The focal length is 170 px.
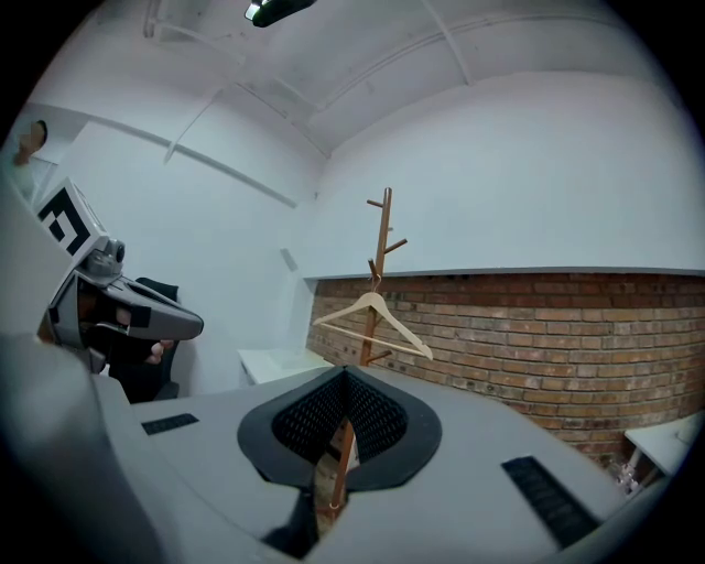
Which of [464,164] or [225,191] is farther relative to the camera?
[225,191]

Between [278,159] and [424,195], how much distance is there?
1.402 m

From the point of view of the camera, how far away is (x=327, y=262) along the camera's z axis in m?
1.289

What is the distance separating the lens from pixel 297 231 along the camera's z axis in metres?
1.523

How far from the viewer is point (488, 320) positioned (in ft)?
2.017

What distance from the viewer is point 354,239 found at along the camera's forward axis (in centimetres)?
114.9

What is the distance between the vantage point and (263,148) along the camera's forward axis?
1197 millimetres

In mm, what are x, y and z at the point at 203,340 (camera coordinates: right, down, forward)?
(-1078, 433, 920)

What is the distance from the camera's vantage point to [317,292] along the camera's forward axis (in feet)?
4.999

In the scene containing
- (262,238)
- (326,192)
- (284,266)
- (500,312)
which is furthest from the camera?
(326,192)

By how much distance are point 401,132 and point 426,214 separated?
36.96 inches

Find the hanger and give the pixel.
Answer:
(372, 318)

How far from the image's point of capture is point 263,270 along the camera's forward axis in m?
1.296

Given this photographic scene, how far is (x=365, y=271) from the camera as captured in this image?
1014 mm

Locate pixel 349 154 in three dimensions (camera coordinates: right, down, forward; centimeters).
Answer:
(-3.4, -133.6, 151.6)

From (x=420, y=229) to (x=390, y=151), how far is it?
32.77 inches

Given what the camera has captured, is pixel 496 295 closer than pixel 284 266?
Yes

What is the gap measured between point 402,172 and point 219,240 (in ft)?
4.658
